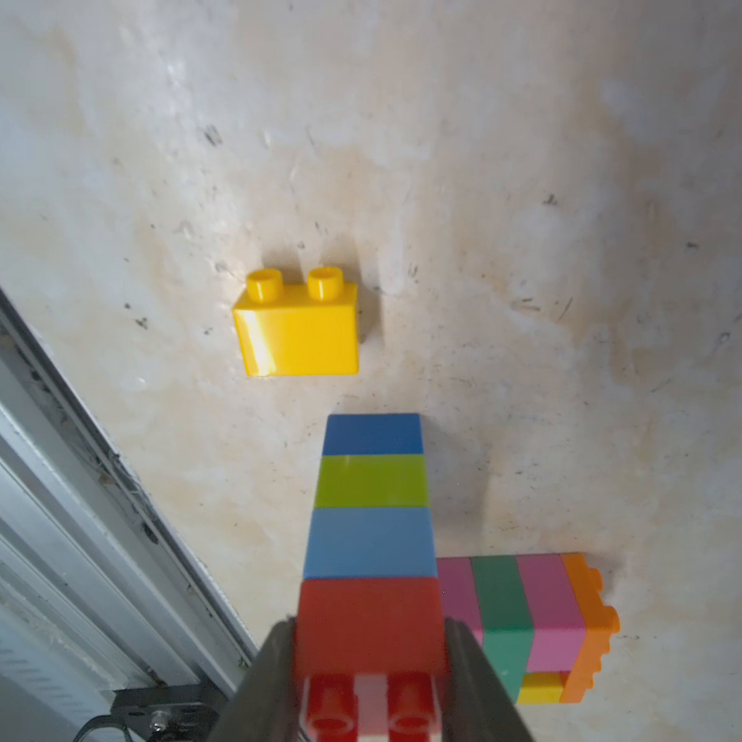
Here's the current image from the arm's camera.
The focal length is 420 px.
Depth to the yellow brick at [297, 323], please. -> about 10.8 cm
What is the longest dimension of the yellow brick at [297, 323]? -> about 3.2 cm
